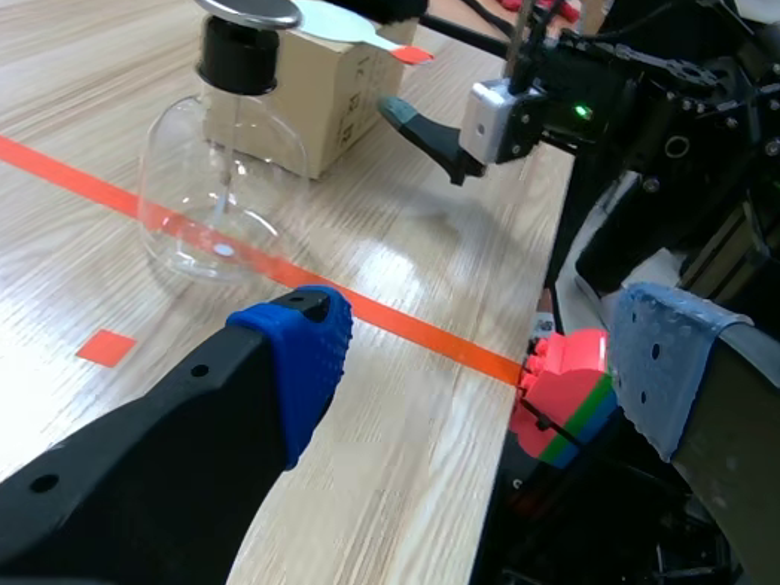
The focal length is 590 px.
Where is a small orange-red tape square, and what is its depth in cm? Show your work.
Location: (106, 349)
Edge pixels: (87, 341), (125, 354)
Size in the image = √((125 - 87)² + (354 - 341)²) = 40 px
Actual size ≈ 2.0 cm
Depth = focal length × actual size / size in the image = 590 × 2.0 / 40 = 29.5 cm
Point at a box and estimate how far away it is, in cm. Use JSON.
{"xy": [331, 82], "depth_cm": 39.8}
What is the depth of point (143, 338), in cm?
30.6
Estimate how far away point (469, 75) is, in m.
0.688
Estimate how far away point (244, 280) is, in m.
0.356
